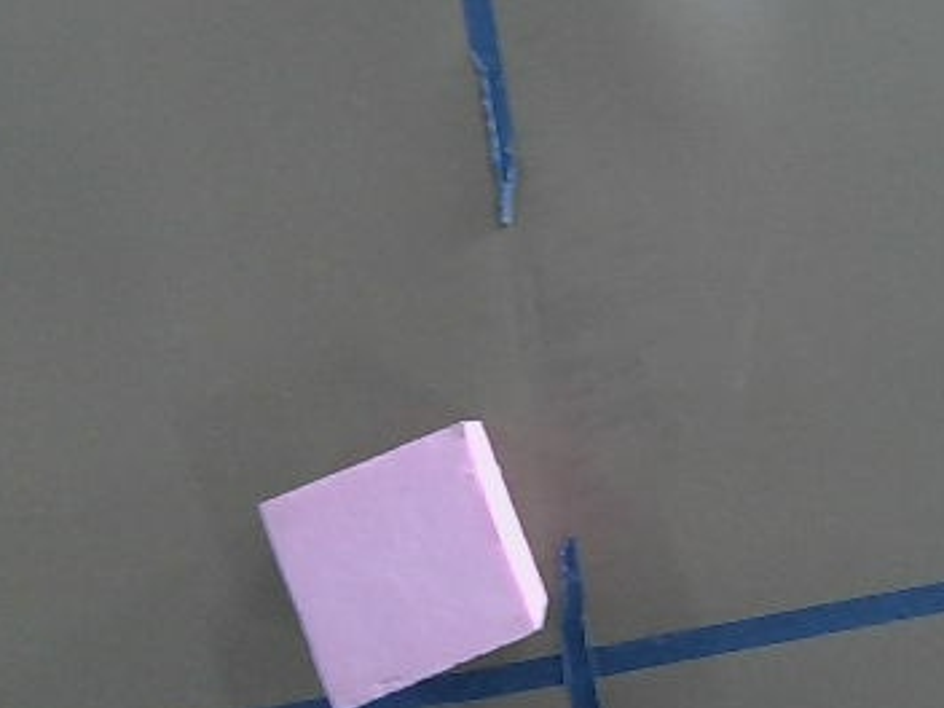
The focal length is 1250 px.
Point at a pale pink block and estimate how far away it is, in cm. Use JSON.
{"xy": [403, 553], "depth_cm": 34.5}
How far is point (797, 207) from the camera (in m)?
0.417
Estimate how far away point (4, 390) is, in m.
0.402
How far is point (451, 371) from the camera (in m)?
0.408
